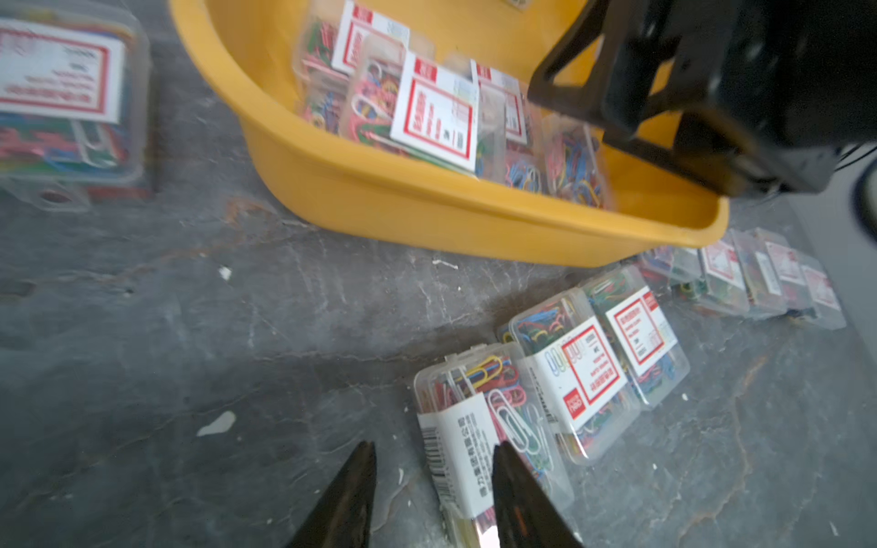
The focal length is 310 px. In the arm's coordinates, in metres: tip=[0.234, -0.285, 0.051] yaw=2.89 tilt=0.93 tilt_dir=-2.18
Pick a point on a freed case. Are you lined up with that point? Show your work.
Freed case: at (479, 417)
Where the gripper would land if it went straight down: (394, 438)
Gap right in the image ≈ 0.028 m
Gap up in the image ≈ 0.009 m
Image right, in the arm's axes = (cos(yaw), sin(yaw)) = (cos(2.89), sin(2.89)) = (-0.969, 0.249)
Image up, in the arm's axes = (-sin(yaw), cos(yaw)) = (-0.249, -0.969)
Move = gap right × image right + gap up × image up = 0.028 × (-0.969, 0.249) + 0.009 × (-0.249, -0.969) = (-0.029, -0.002) m
Target = tip + move = (0.234, -0.285) + (-0.029, -0.002) = (0.205, -0.287) m
Distance to move = √((-0.029)² + (-0.002)²) = 0.029 m
Lined up (within 0.02 m)? 0.029 ≥ 0.02, so no
